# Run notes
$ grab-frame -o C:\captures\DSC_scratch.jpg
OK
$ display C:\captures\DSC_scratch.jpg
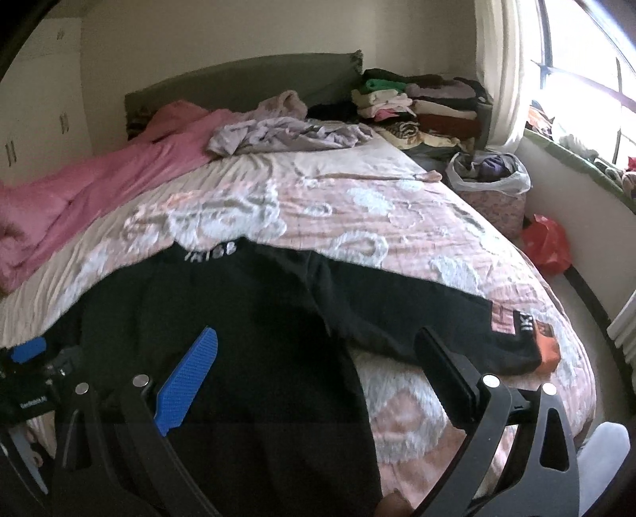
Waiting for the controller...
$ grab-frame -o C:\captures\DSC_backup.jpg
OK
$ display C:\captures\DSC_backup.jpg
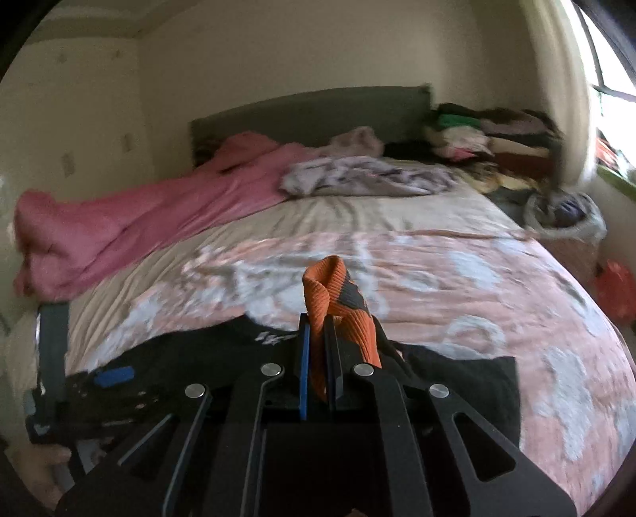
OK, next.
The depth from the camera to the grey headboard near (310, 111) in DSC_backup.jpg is 1.65 m.
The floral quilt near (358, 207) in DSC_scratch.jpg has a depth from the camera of 0.51 m.
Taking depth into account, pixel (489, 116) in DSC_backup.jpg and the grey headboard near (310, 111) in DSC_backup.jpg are 1.35 m apart.
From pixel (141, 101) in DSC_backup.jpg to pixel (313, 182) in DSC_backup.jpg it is 2.59 m.
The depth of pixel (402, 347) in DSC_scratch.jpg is 0.23 m.
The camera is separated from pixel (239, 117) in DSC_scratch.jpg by 1.43 m.
